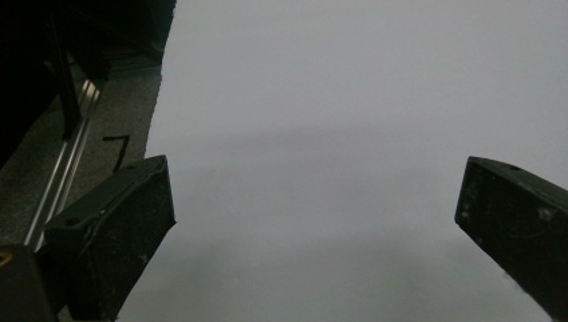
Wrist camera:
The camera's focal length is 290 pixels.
<question>is pixel x=406, y=14 nearer to camera compared to pixel x=111, y=81</question>
<answer>Yes.</answer>
<question>is pixel x=338, y=279 nearer to camera compared to pixel x=381, y=36</question>
<answer>Yes.</answer>
<question>is pixel x=436, y=43 nearer to camera compared to pixel x=298, y=148</question>
<answer>No.</answer>
